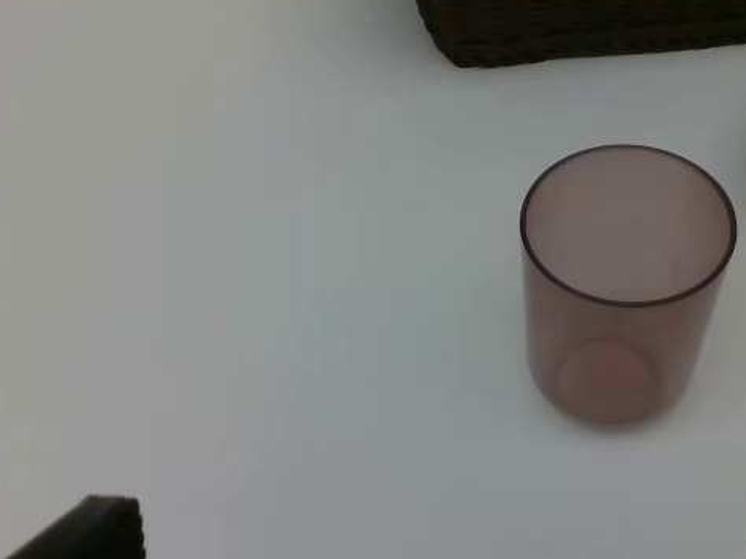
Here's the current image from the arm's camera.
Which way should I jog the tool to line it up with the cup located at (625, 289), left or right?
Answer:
Right, judging by the image.
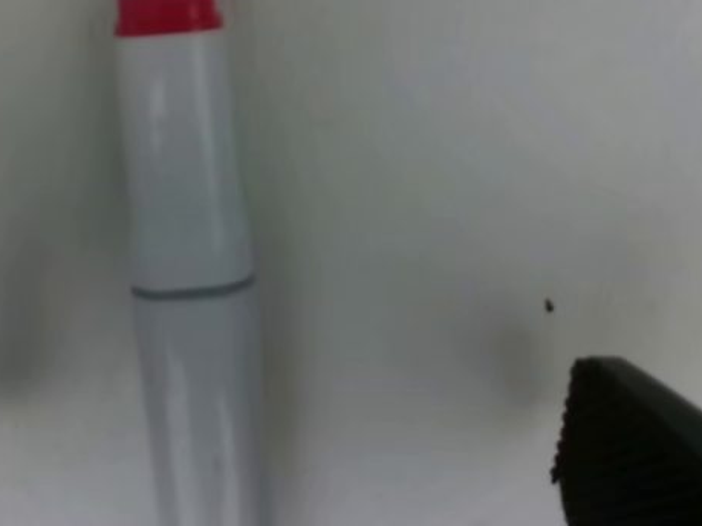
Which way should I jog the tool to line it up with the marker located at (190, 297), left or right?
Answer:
Left, judging by the image.
